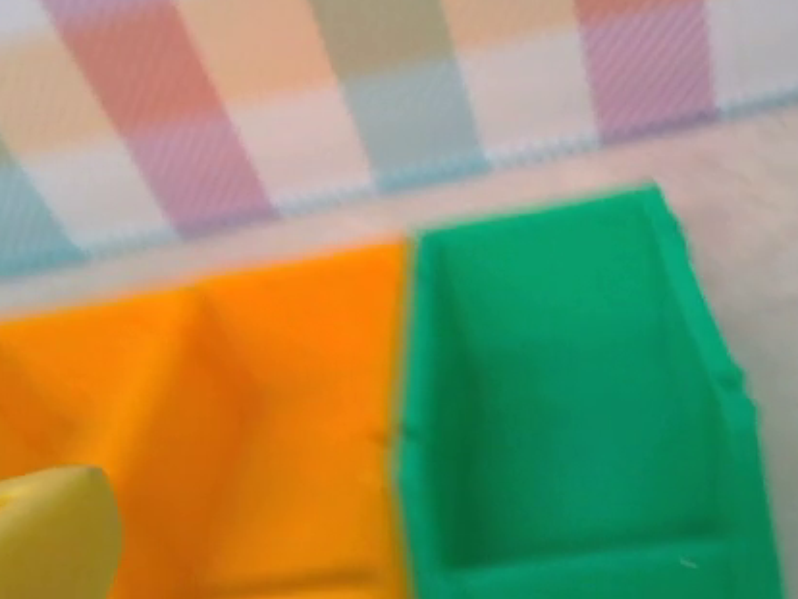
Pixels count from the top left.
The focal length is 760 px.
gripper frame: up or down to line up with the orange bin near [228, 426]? Down
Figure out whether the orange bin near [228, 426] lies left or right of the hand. Left
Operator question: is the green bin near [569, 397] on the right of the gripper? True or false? True
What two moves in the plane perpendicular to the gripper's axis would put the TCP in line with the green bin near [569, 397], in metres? Right by 0.041m, then down by 0.165m
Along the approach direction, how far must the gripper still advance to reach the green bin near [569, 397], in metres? 0.218m
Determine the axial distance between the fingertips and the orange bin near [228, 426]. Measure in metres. 0.219m
